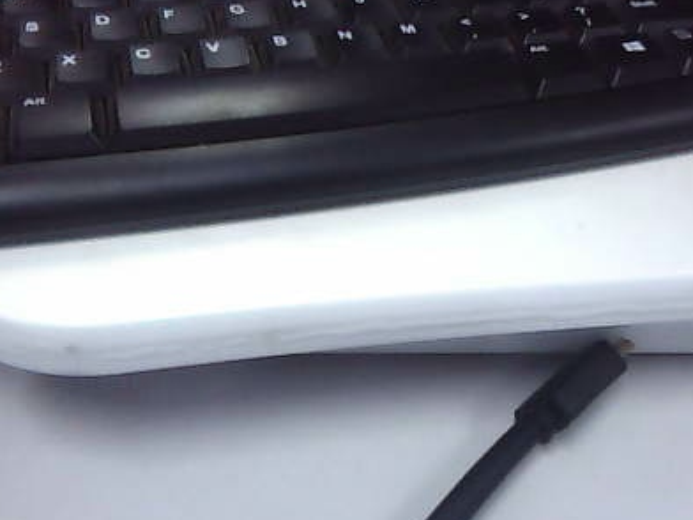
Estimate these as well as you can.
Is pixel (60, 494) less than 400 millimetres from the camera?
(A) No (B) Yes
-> (B) Yes
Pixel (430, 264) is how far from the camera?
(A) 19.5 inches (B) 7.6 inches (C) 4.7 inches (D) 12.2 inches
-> (B) 7.6 inches
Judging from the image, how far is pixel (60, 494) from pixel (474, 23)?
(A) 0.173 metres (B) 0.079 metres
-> (A) 0.173 metres
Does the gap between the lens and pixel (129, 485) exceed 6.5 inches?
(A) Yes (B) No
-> (A) Yes
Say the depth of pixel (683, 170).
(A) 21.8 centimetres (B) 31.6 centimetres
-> (A) 21.8 centimetres
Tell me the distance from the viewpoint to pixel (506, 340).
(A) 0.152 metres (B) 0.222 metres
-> (B) 0.222 metres
